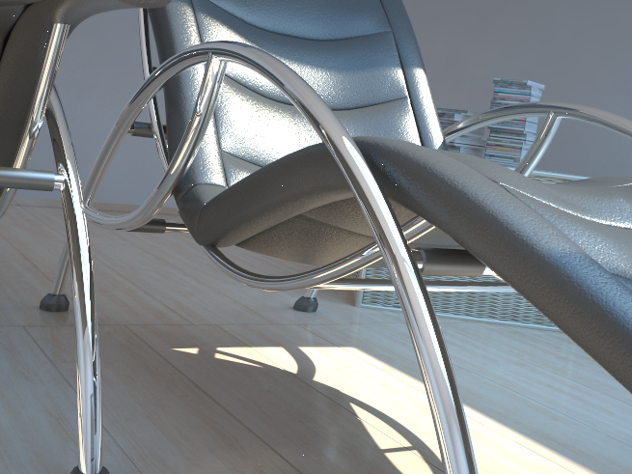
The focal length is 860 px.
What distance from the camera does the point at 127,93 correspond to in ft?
14.5

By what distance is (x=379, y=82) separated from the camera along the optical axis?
202 centimetres

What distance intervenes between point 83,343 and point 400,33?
1.24m

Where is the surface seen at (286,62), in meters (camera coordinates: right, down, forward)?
(-0.07, -0.39, 1.93)

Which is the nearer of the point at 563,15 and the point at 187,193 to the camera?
the point at 187,193

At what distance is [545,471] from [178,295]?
1.39 metres

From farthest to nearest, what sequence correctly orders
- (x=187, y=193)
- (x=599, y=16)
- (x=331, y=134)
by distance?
(x=599, y=16) > (x=187, y=193) > (x=331, y=134)

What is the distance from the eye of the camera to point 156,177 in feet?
15.0

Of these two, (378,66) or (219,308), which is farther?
(219,308)

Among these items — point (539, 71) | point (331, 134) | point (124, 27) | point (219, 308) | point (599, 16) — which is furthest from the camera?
point (124, 27)

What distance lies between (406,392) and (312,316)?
2.32 feet

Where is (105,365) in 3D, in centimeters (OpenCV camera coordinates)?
(-45, 27, 182)

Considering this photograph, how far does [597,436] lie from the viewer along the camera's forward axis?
1.75 m

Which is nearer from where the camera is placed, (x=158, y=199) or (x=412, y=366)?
(x=158, y=199)

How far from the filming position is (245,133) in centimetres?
175

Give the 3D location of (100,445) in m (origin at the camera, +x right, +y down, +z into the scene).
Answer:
(-0.30, 0.29, 1.20)

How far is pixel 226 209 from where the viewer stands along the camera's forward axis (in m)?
1.42

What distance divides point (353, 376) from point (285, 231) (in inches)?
24.5

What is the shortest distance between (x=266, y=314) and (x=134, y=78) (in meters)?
2.31

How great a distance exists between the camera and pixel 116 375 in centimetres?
177

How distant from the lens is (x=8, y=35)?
138 centimetres

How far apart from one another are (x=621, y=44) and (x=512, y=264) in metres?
2.90

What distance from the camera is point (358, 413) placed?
5.62 ft
